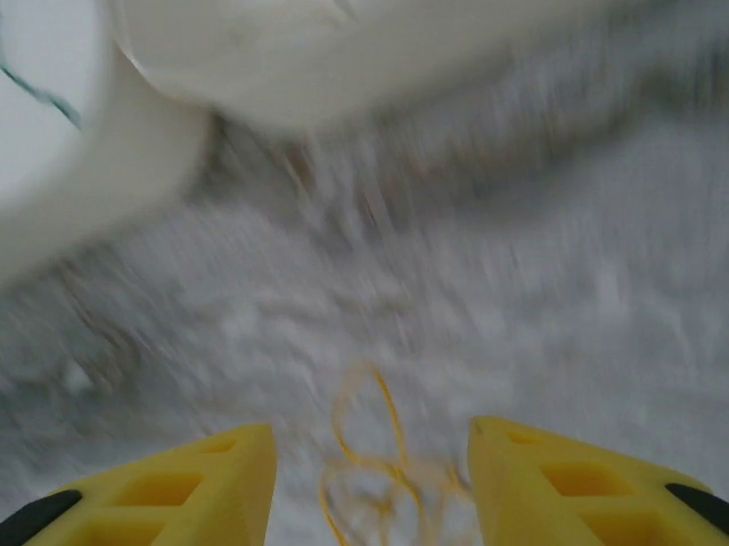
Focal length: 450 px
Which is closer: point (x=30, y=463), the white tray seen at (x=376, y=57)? The white tray seen at (x=376, y=57), it seems.
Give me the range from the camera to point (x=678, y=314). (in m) Its depth is about 0.155 meters.
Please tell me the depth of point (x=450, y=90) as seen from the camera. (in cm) It's roughly 19.4 centimeters from the lens.
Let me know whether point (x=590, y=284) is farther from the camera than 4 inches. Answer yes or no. yes
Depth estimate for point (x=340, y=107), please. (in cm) 18.5 centimeters or so.
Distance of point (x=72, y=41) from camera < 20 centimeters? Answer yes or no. no
